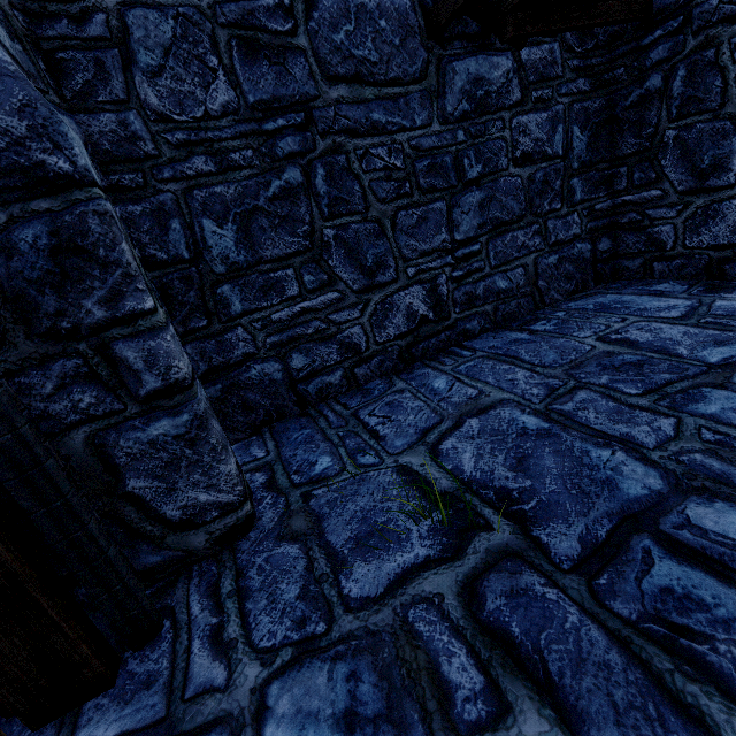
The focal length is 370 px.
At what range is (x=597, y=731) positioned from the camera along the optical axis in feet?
4.03

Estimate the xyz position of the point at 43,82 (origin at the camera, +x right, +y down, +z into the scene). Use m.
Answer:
(-2.27, -2.00, 2.57)

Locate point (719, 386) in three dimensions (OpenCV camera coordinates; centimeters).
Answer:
(255, 14, 267)

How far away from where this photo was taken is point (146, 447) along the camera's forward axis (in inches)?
84.8

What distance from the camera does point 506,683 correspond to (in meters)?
1.41

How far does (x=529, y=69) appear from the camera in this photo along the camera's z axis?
4.27 metres

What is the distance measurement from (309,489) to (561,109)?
17.4ft

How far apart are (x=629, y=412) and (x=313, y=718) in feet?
8.75

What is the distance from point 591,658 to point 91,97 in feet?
15.2

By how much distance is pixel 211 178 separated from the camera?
3334mm

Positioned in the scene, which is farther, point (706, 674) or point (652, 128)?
point (652, 128)

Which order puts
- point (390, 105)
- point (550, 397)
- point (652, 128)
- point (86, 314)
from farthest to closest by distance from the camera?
point (652, 128)
point (390, 105)
point (550, 397)
point (86, 314)

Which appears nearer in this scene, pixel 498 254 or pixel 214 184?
pixel 214 184

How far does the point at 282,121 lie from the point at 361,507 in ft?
11.4

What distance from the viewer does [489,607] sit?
1687mm

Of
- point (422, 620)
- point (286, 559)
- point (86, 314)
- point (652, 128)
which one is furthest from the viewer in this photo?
point (652, 128)

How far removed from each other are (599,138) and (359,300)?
391cm

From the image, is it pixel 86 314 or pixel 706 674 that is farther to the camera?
pixel 86 314

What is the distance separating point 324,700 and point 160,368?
1799 mm

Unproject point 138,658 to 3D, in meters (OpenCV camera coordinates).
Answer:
(-1.20, 1.52, 1.92)

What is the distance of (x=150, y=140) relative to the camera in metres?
3.10

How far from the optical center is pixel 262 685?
1638mm

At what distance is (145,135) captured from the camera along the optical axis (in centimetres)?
308
